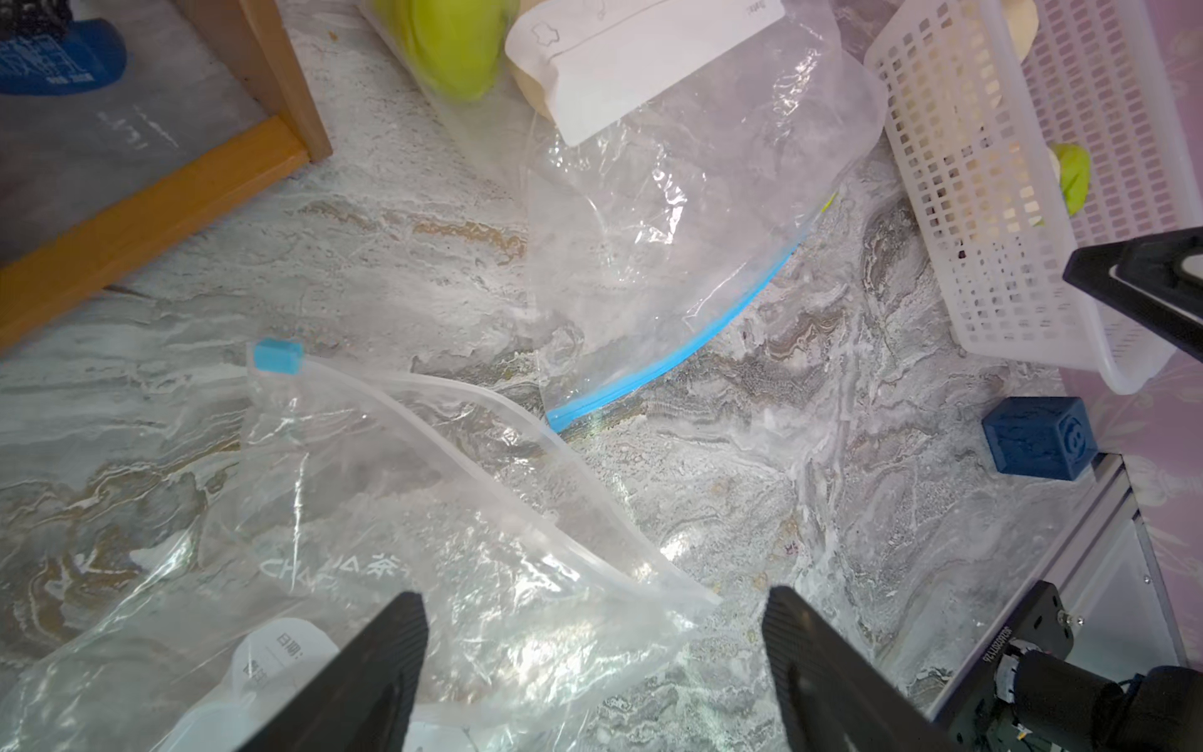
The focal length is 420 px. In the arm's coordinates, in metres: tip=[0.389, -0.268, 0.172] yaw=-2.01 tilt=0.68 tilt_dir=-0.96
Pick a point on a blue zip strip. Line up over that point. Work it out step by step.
Blue zip strip: pixel (583, 405)
Going straight down, the gripper lands at: (494, 492)
Offset right in the image ≈ 0.050 m
Offset up in the image ≈ 0.047 m
Image right, in the arm's axes = (cos(yaw), sin(yaw)) = (cos(-2.01), sin(-2.01)) = (-0.425, -0.905)
Image up, in the arm's axes = (-sin(yaw), cos(yaw)) = (0.905, -0.425)
Move = offset right · image right + offset up · image up = 0.050 · (-0.425, -0.905) + 0.047 · (0.905, -0.425) = (0.021, -0.065) m
Target = tip + move = (0.389, -0.268) + (0.021, -0.065) = (0.410, -0.333) m
Length of the move = √(0.021² + (-0.065)²) = 0.068 m
Lined up before moving (within 0.02 m)? 0.068 ≥ 0.02, so no
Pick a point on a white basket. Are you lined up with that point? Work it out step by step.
White basket: pixel (979, 111)
Going straight down, the gripper lands at: (494, 492)
Offset right in the image ≈ 0.329 m
Offset up in the image ≈ 0.246 m
Image right, in the arm's axes = (cos(yaw), sin(yaw)) = (cos(-2.01), sin(-2.01)) = (-0.425, -0.905)
Image up, in the arm's axes = (-sin(yaw), cos(yaw)) = (0.905, -0.425)
Move = offset right · image right + offset up · image up = 0.329 · (-0.425, -0.905) + 0.246 · (0.905, -0.425) = (0.083, -0.402) m
Target = tip + move = (0.389, -0.268) + (0.083, -0.402) = (0.472, -0.670) m
Length of the move = √(0.083² + (-0.402)²) = 0.410 m
Lined up (within 0.02 m)? 0.410 ≥ 0.02, so no
